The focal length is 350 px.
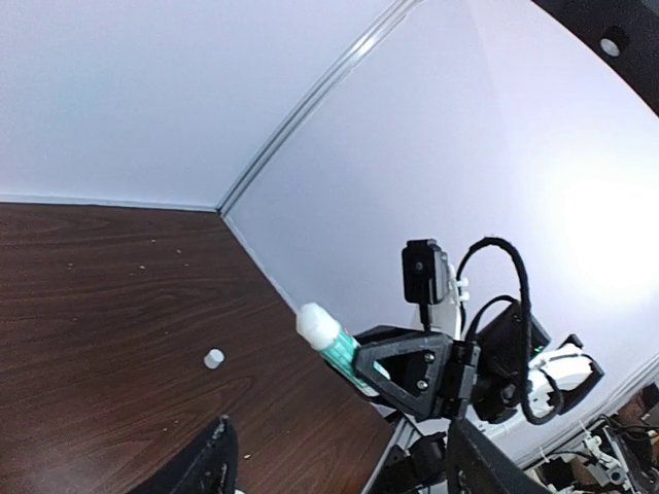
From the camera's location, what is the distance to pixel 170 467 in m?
0.06

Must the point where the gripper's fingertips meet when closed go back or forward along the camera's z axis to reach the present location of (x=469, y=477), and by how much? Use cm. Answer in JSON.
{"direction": "back", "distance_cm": 2.0}

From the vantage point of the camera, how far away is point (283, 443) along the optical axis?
48.8cm

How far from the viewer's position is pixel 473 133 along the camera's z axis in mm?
686

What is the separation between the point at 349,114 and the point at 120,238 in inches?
22.82

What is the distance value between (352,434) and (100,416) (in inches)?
18.04

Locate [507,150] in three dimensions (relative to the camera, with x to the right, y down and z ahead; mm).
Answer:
(361, -229, 660)

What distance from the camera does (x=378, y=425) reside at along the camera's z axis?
69.0cm

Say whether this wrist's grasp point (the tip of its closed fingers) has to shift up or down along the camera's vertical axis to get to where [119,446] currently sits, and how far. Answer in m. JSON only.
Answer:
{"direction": "down", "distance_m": 0.164}

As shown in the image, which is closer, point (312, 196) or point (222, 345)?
point (222, 345)

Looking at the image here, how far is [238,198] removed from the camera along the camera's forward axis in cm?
92.2

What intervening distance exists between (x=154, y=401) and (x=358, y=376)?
0.32 m

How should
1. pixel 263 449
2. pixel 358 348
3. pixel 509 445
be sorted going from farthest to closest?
pixel 509 445 → pixel 263 449 → pixel 358 348

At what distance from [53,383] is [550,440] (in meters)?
0.94

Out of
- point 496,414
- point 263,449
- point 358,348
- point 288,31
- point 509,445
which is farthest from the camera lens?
point 509,445

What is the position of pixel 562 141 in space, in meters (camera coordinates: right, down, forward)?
(0.479, -0.248, 0.608)

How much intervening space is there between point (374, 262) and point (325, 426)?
1.228ft

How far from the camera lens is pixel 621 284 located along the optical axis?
1.869 ft

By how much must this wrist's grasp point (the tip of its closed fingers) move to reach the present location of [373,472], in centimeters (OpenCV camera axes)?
(6.4, 35.1, 47.2)

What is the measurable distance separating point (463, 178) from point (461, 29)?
37.7 centimetres

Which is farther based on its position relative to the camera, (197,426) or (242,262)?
(242,262)

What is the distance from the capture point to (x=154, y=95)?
512 millimetres

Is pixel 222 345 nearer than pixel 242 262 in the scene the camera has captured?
Yes

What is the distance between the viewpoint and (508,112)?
65.1 centimetres

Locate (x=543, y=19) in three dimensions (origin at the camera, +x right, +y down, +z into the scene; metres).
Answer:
(0.484, -0.564, 0.588)

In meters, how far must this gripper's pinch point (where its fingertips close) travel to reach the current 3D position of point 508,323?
0.25

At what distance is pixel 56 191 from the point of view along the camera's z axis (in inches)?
18.79
